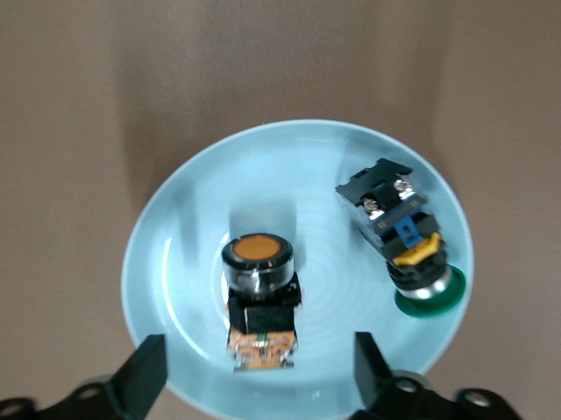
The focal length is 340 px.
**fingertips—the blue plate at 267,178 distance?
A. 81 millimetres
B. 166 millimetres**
A

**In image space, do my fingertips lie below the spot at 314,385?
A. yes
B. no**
B

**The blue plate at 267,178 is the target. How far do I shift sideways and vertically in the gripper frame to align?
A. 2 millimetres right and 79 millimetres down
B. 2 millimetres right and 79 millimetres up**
B

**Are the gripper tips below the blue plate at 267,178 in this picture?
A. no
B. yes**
B

